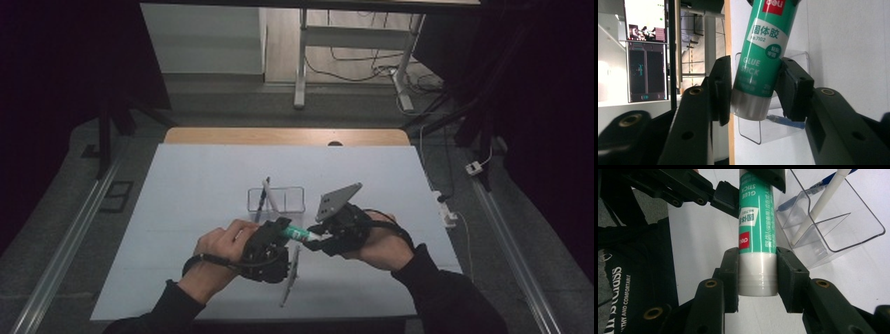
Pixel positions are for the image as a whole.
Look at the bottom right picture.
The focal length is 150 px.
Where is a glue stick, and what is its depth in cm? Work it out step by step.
Location: (757, 220)
Opposite edges: (738, 234), (775, 234)
Apparent span = 775 - 738 = 37 px
Physical span ≈ 2.3 cm
Distance = focal length · physical span / apparent span = 150 · 2.3 / 37 = 9.3 cm
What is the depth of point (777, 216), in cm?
28.6
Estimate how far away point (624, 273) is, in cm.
23.9
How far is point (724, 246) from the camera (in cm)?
26.1
